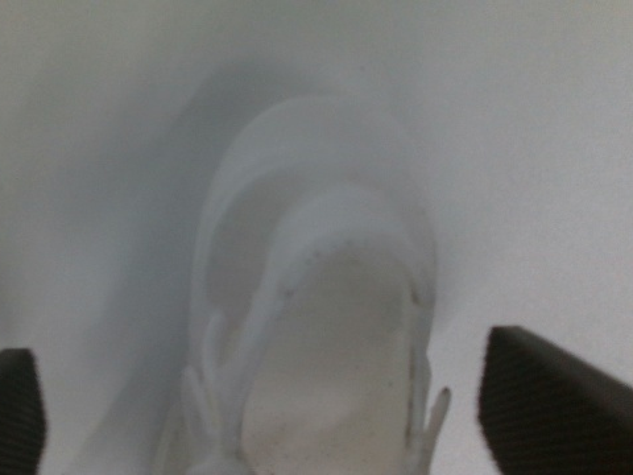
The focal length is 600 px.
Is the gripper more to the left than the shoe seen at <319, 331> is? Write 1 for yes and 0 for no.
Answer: 1
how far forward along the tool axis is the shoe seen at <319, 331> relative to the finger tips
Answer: 0.015 meters.
